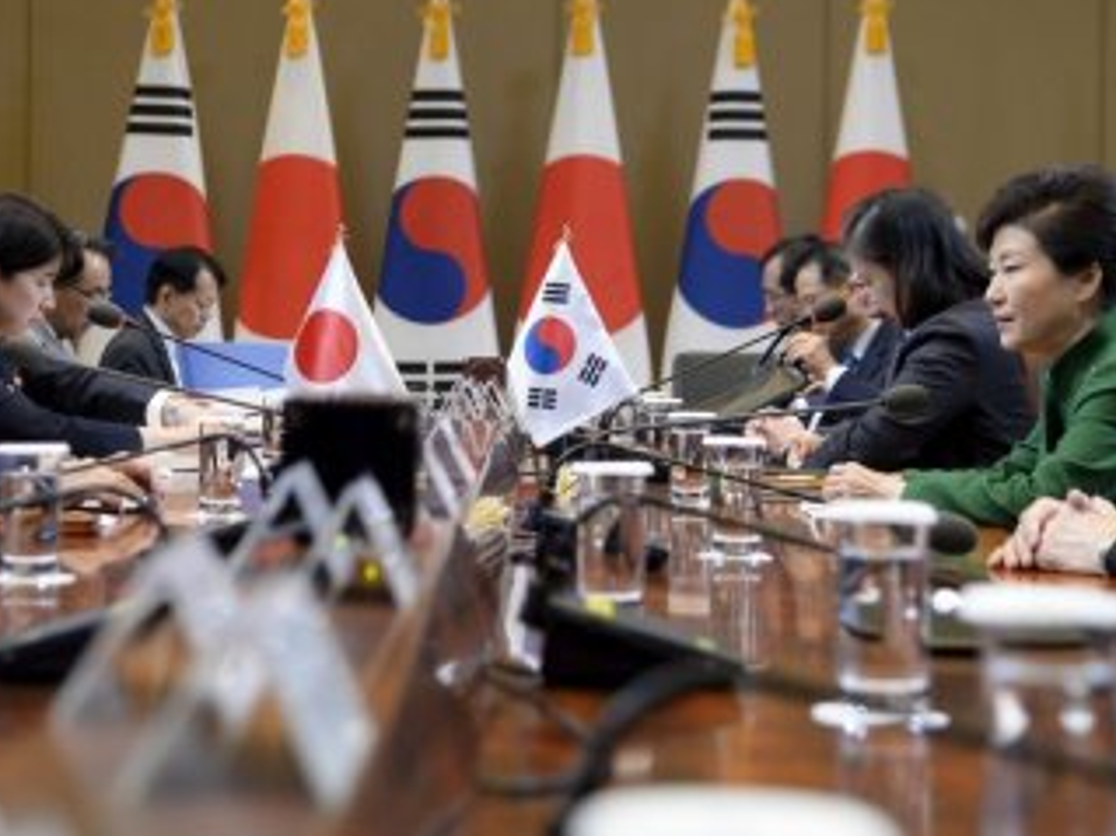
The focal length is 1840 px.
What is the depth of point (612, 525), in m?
1.823
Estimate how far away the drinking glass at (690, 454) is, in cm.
274.9
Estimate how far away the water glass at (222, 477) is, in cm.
281.1
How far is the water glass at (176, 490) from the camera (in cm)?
293.0
